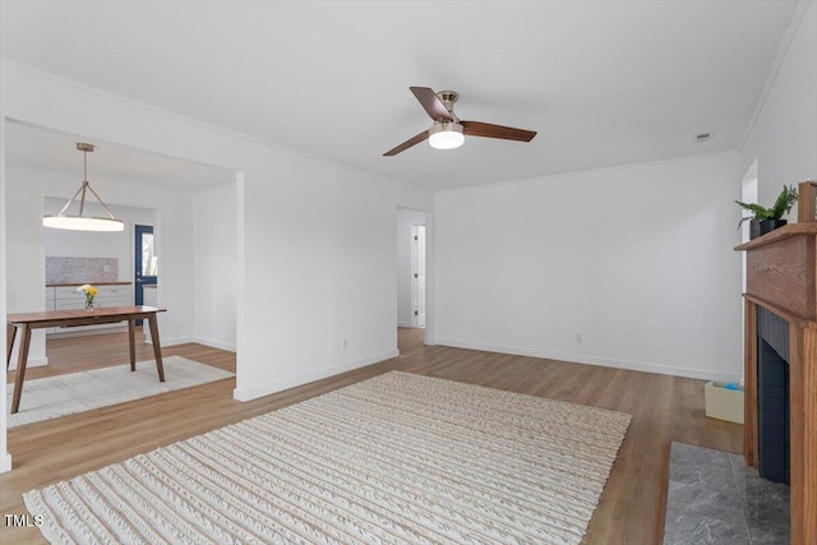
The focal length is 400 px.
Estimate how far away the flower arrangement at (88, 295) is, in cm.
429.7
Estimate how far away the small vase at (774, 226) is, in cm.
191.3
